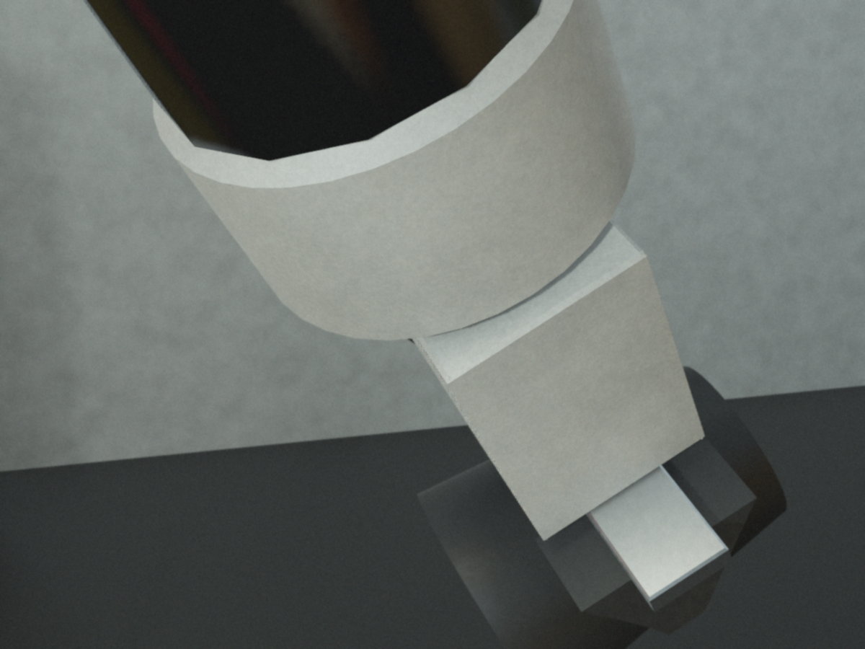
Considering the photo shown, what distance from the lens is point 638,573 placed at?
0.678 ft

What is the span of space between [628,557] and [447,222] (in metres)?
0.085

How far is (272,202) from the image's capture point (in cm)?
15.7

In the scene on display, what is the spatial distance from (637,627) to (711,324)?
2.946 metres

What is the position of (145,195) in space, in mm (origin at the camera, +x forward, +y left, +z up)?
(2589, 667, 300)

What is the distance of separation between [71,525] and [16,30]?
1.092 metres

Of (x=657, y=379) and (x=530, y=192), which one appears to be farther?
(x=657, y=379)

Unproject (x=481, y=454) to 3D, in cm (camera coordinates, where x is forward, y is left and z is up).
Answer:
(286.7, -12.5, -33.6)

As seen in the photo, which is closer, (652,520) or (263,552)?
(652,520)

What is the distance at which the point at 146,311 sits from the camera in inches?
105.70

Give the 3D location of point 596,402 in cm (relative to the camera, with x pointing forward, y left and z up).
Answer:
(19.5, -2.9, -1.4)

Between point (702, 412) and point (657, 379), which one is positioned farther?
point (702, 412)

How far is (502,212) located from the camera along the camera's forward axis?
16.1cm

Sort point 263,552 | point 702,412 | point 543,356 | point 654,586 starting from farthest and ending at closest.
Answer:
point 263,552
point 702,412
point 654,586
point 543,356

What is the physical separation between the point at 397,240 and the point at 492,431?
44mm

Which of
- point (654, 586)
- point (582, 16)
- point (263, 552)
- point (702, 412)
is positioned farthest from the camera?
point (263, 552)

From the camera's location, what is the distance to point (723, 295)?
122.38 inches

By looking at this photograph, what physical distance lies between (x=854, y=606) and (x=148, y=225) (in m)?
1.764

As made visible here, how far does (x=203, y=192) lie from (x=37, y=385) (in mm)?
2673

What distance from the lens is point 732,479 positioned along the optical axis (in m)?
0.218

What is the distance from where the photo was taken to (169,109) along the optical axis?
0.509ft

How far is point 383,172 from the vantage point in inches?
5.89

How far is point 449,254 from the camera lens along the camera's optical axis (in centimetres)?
16.3
